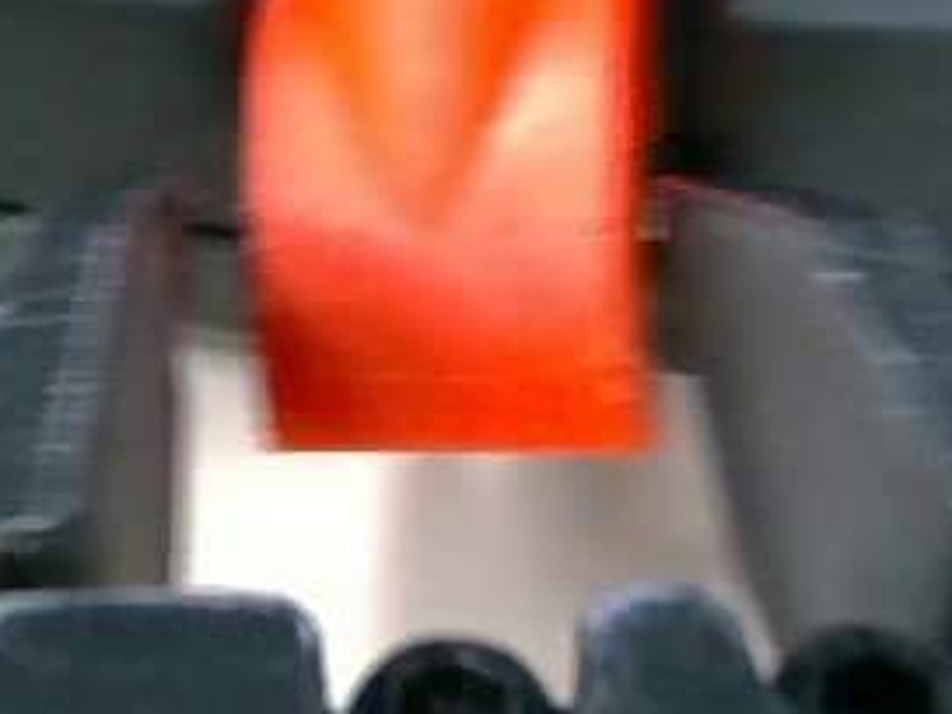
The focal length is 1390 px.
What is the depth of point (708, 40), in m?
0.101
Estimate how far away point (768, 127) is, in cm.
10.0
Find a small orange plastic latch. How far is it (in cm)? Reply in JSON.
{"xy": [446, 103], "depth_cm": 9.2}
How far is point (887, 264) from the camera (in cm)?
8.5
